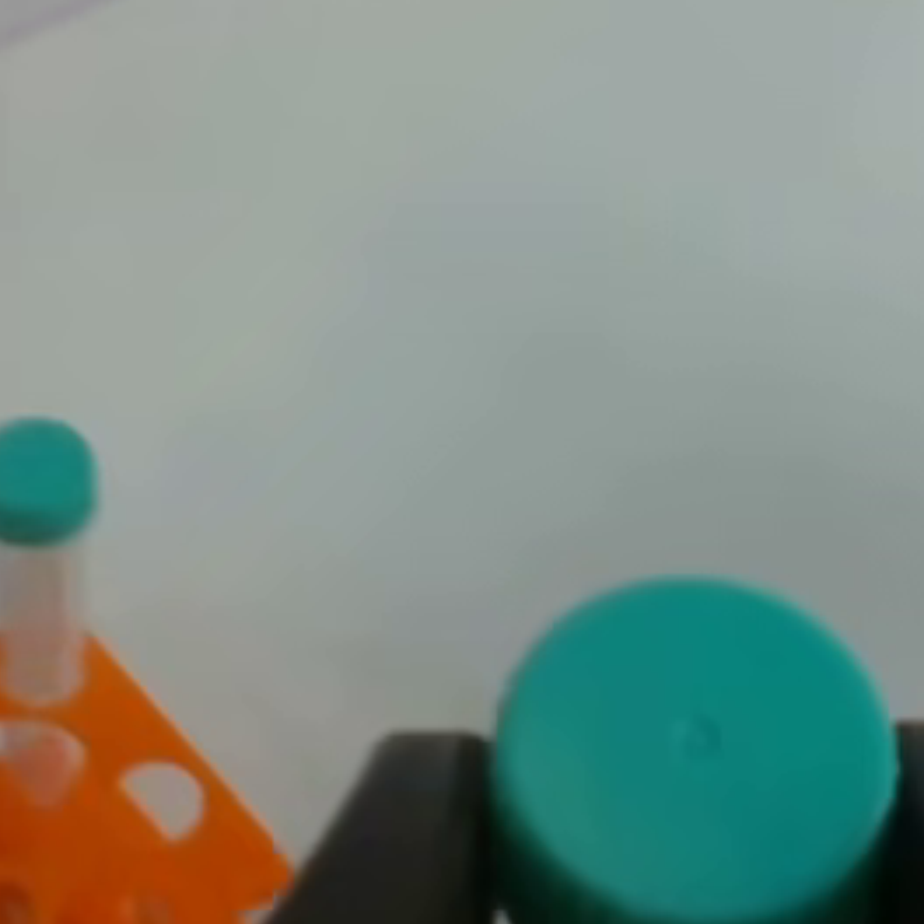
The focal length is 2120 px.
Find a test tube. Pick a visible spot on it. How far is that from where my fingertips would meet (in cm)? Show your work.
Where the fingertips would meet: at (688, 879), depth ≈ 12.4 cm
Test tube: at (698, 750), depth ≈ 11.1 cm
Ahead = object depth − fingertip depth = 11.1 − 12.4 = -1.3 cm
Right of the fingertips ≈ 0.0 cm
Down from the fingertips ≈ -1.0 cm
Total distance = √(ahead² + right² + down²) = √((-1.3)² + 0.0² + (-1.0)²) = 1.6 cm
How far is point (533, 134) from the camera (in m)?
0.584
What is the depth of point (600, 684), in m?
0.114
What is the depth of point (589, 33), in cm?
61.7
